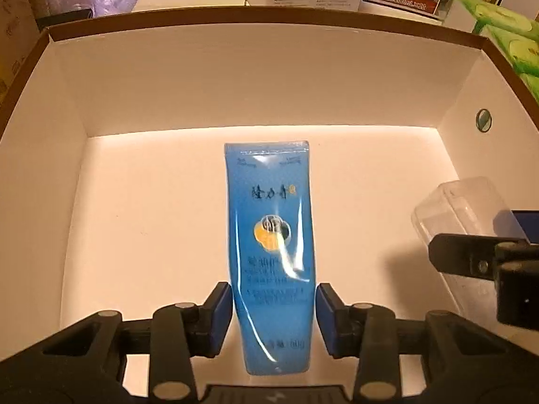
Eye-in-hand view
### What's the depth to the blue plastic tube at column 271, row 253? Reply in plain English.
Roughly 16.0 cm from the viewpoint.

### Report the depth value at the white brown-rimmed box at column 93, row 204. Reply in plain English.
Its depth is about 24.8 cm.

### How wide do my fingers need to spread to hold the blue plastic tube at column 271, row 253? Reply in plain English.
About 3.9 cm.

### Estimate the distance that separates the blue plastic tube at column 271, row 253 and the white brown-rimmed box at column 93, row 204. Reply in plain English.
Best guess: 16.6 cm.

